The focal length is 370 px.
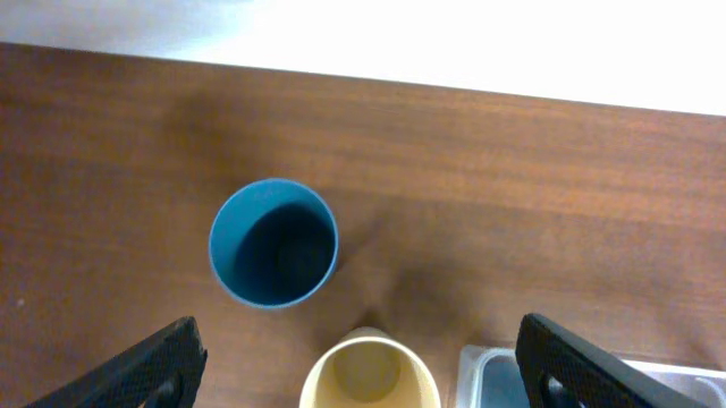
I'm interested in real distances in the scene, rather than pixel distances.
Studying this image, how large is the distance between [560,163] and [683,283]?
0.19 meters

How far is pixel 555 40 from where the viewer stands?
37.0cm

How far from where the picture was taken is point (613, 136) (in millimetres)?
452

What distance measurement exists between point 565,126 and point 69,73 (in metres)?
0.64

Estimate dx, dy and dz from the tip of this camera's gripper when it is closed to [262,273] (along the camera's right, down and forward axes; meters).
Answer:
(-0.098, 0.033, 0.263)

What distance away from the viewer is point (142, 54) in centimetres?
47.9

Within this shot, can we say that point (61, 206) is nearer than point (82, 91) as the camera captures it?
Yes

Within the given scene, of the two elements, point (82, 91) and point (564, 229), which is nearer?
point (564, 229)

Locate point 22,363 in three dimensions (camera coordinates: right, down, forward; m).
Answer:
(-0.372, 0.172, 0.397)

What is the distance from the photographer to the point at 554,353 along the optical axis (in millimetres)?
79

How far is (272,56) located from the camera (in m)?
0.46

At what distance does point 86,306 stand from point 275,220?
0.835 ft

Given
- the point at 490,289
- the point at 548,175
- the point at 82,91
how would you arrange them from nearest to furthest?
the point at 490,289, the point at 548,175, the point at 82,91

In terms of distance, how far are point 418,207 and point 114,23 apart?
16.44 inches

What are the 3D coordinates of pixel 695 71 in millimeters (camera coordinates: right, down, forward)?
(355, -143, 390)

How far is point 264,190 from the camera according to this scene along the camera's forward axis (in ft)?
0.92

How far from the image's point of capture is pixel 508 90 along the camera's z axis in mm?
460

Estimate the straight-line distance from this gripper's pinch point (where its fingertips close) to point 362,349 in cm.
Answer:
32.7

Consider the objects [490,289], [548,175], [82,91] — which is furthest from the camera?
[82,91]

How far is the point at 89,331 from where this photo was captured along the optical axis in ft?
1.32

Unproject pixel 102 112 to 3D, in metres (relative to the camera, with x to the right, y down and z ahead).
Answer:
(-0.333, -0.118, 0.463)

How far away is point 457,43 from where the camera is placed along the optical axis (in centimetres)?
39.3

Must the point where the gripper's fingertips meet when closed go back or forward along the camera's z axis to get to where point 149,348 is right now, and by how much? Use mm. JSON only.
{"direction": "back", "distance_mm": 21}

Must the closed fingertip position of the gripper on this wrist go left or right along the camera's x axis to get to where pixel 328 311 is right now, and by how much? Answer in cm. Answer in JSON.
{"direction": "left", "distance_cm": 3.9}

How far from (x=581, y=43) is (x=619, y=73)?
7.6 cm

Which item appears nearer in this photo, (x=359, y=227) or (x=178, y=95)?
(x=359, y=227)

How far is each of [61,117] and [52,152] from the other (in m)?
0.05
